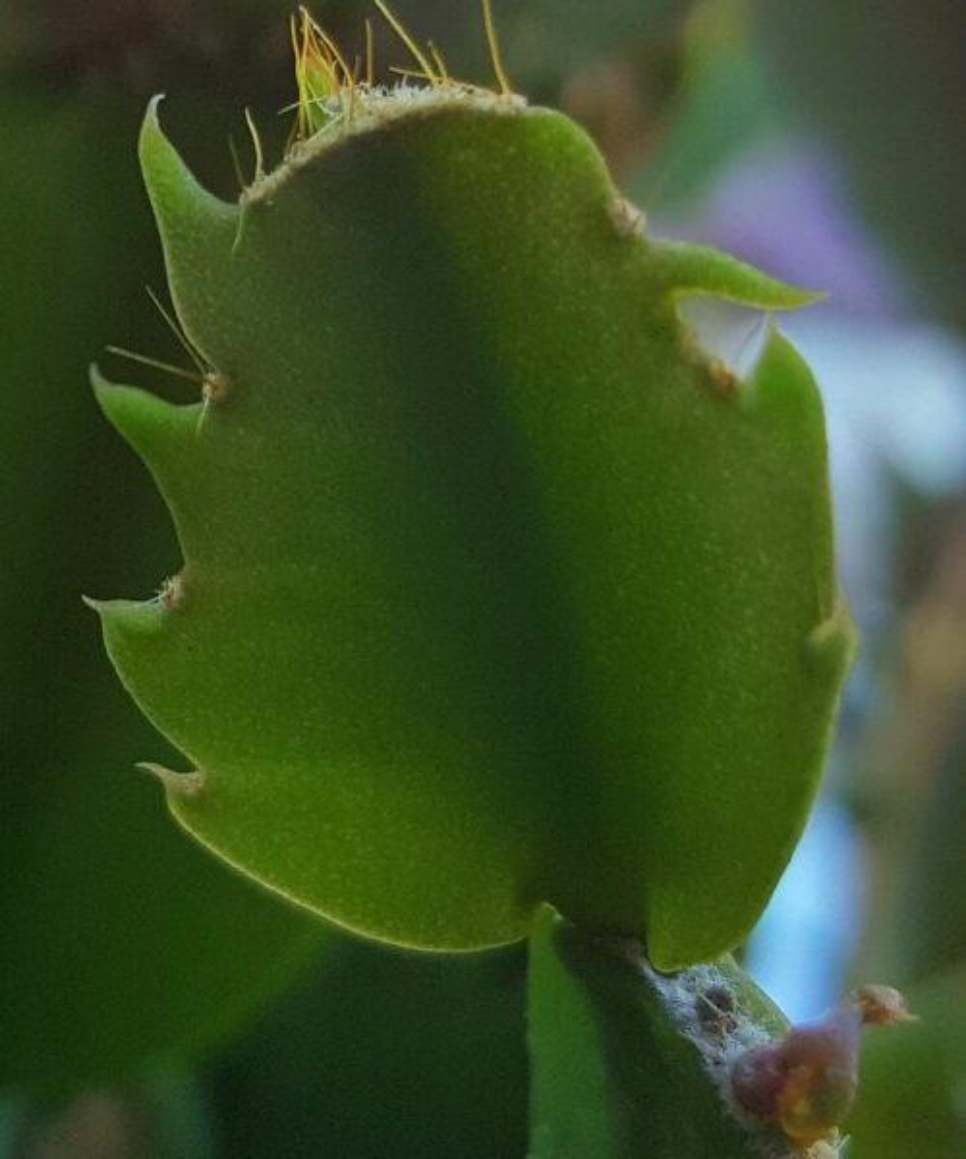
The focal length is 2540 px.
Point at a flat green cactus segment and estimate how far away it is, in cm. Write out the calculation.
Position in the image: (478, 549)
Edges: (339, 132), (663, 966)
Size in the image = sqrt((663 - 339)^2 + (966 - 132)^2) = 895 px
Physical size ≈ 3.6 cm
Depth = focal length * physical size / size in the image = 2540 * 3.6 / 895 = 10.2 cm
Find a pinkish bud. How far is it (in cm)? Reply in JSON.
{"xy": [814, 1067], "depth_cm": 10.1}
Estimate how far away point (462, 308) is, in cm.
10.0
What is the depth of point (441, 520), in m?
0.102
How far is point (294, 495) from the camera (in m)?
0.102
